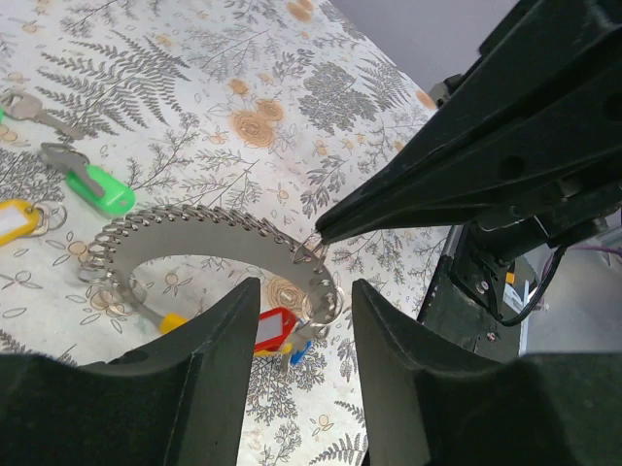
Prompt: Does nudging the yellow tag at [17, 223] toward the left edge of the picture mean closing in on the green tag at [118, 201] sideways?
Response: no

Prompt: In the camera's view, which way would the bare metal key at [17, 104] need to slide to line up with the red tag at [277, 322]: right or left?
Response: right

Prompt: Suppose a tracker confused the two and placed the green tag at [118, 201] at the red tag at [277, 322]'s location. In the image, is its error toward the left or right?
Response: right

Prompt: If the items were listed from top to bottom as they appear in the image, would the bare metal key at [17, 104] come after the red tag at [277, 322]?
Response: no

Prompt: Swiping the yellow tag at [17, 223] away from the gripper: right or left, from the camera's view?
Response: left

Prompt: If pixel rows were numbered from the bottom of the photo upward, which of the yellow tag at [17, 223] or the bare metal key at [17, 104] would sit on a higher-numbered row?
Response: the bare metal key

